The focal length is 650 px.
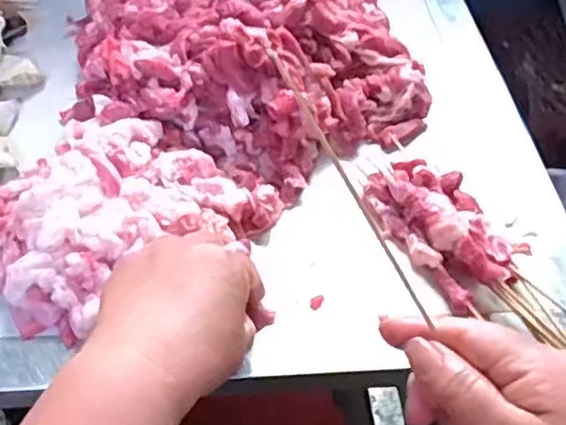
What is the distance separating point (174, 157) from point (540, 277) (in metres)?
0.310

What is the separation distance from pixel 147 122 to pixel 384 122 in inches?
7.30

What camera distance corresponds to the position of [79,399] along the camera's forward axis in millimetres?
266

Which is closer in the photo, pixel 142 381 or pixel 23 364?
pixel 142 381

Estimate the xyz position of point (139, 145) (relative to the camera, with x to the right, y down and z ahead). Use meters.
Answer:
(-0.100, -0.046, 0.451)

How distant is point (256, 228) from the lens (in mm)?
453

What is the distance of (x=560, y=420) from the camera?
0.883 ft

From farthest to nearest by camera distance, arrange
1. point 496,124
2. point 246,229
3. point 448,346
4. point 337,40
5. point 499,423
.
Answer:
1. point 496,124
2. point 337,40
3. point 246,229
4. point 448,346
5. point 499,423

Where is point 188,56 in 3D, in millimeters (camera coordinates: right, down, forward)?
(-71, -115, 496)

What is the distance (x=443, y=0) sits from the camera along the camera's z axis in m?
0.684

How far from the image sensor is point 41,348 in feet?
1.286

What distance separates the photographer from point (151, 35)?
523mm

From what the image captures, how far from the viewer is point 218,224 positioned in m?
0.442

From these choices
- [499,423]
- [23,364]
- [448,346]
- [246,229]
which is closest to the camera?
[499,423]

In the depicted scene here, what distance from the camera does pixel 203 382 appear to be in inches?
11.67

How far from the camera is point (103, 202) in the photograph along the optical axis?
0.414 m

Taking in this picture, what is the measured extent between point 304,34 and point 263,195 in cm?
14.1

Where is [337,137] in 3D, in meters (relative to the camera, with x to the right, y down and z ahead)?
(0.042, -0.057, 0.519)

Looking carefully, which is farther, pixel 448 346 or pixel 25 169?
pixel 25 169

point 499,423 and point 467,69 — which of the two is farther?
point 467,69

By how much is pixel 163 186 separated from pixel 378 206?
0.154 metres

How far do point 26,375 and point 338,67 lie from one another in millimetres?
329

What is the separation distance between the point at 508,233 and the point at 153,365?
1.214ft
